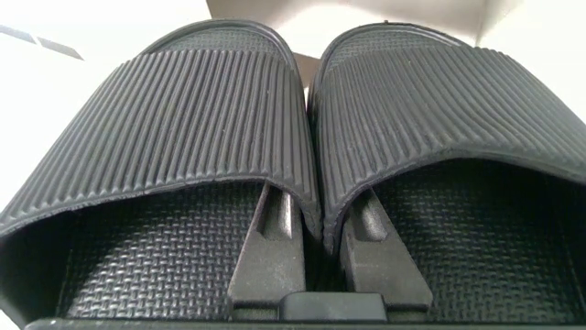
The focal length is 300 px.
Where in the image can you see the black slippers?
(228, 118)

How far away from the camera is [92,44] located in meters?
0.708
